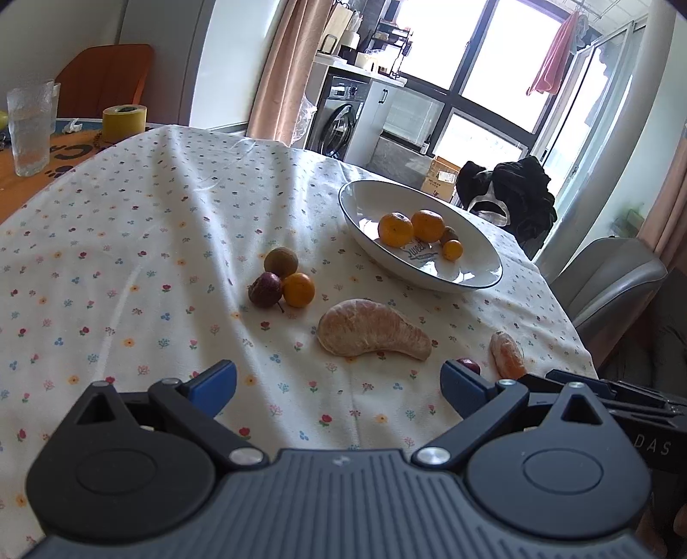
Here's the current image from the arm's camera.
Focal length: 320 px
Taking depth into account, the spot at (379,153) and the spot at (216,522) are three hundred four centimetres apart.
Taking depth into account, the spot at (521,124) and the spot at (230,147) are two hundred seventy-one centimetres apart.
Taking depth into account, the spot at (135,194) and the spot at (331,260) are twenty-three centimetres apart.
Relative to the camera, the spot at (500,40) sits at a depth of one hundred eighty-two centimetres.
